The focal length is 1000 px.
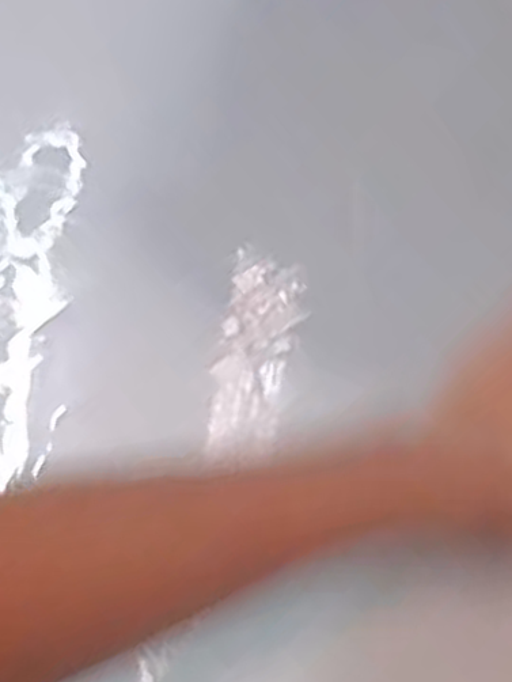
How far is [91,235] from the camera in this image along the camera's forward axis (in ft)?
1.884

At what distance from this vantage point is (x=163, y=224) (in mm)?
565

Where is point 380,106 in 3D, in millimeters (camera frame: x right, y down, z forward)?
(70, -130, 556)

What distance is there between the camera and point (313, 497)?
37.9 centimetres

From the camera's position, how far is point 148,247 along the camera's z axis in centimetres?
56.6

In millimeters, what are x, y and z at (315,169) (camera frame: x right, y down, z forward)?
(34, -95, 558)

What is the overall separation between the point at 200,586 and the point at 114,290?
0.789 feet

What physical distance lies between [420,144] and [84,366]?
22.3 cm

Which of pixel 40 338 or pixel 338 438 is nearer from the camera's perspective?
pixel 338 438

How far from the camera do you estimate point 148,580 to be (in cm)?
34.9

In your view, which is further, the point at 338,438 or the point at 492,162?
the point at 492,162

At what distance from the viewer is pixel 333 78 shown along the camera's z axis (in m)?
0.558

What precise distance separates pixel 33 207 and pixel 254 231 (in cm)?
13.4

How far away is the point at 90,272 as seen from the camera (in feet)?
1.871

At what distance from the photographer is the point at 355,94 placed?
0.557 meters

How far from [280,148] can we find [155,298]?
0.354 feet

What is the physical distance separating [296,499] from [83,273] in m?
0.245

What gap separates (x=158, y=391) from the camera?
55.8 cm

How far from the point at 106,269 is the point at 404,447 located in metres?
0.244

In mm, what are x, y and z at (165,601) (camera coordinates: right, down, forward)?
(-32, 93, 357)
